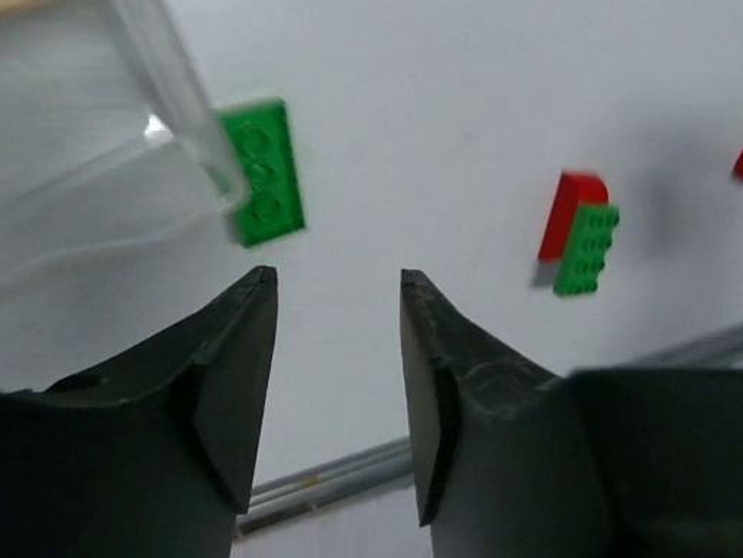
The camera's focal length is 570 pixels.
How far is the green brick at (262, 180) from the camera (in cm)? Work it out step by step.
Real span ≈ 6.5 cm
Edge pixels: (250, 106), (272, 239)
Span in pixels = √((272 − 250)² + (239 − 106)²) = 135 px
Distance = focal length × real span ÷ span in pixels = 570 × 6.5 ÷ 135 = 27.4 cm
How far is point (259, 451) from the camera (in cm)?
32.7
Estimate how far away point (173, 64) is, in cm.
23.1
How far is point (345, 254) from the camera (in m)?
0.308
